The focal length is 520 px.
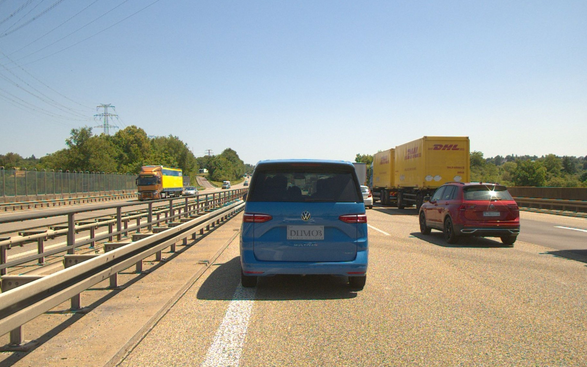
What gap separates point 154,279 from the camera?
8001 millimetres

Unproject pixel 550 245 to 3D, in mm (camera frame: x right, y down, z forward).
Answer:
(6741, 1552, 13618)

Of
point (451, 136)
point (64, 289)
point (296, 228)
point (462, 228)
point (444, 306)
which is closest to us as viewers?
point (64, 289)

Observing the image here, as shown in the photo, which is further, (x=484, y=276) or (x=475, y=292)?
(x=484, y=276)

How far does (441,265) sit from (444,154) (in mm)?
19218

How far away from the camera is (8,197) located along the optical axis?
152ft

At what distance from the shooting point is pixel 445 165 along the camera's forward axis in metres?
28.3

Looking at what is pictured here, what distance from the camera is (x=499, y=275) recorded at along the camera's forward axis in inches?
356

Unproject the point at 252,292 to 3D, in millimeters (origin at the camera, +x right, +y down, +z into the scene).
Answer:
(-577, 1452, 7316)

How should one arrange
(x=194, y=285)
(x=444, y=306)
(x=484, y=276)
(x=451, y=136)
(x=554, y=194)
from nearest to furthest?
(x=444, y=306)
(x=194, y=285)
(x=484, y=276)
(x=451, y=136)
(x=554, y=194)

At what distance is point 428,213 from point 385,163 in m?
22.8

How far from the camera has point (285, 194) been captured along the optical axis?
7334 millimetres

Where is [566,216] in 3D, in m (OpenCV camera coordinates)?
(13.75, 1.58, 26.15)

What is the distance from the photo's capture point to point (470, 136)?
28287 mm

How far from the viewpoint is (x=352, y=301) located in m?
6.99

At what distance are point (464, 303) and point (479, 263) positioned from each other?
3825mm

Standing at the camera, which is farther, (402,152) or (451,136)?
(402,152)

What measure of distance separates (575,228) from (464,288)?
13452 millimetres

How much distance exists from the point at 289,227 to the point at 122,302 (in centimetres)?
233

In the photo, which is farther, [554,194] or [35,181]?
[35,181]

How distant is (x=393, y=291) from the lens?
757 cm

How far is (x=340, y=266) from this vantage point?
711cm

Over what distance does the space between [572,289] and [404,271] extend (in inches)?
110
